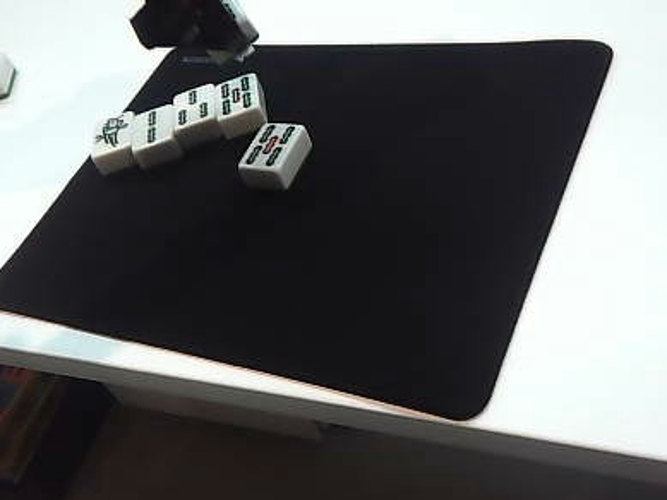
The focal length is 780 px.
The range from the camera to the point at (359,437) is 126.2 centimetres.
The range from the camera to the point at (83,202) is 58.3 centimetres.
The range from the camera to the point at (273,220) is 50.6 centimetres.
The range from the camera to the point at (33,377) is 131.0 centimetres.
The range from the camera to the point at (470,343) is 39.8 centimetres.
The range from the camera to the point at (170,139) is 57.3 centimetres.
